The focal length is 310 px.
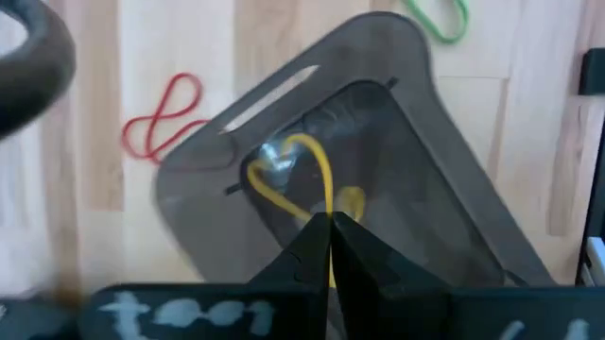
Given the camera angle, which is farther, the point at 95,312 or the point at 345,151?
the point at 345,151

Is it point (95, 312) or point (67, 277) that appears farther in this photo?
point (67, 277)

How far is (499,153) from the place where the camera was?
0.192 metres

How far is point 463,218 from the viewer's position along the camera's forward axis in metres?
0.201

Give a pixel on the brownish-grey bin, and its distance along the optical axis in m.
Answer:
[426, 142], 0.198 m

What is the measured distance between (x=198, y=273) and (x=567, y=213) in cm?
25.8

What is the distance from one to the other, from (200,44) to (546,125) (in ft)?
0.757

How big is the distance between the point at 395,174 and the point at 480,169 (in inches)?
2.10

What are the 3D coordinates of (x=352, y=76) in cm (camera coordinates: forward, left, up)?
(20.0, -3.1, 6.3)

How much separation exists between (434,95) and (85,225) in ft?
0.919

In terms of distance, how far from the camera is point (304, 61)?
20.3 centimetres

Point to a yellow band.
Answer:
(287, 175)

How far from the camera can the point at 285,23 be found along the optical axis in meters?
0.202

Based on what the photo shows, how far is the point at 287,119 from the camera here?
0.689 feet

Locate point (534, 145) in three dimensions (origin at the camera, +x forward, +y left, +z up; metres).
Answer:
(0.189, -0.144, 0.017)

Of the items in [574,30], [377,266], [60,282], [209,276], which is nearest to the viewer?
[377,266]

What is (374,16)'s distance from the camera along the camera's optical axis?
7.60 inches

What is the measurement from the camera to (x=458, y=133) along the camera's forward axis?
0.639 ft

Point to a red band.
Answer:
(155, 117)

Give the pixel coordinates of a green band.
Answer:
(437, 17)

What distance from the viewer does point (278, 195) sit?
21.8cm
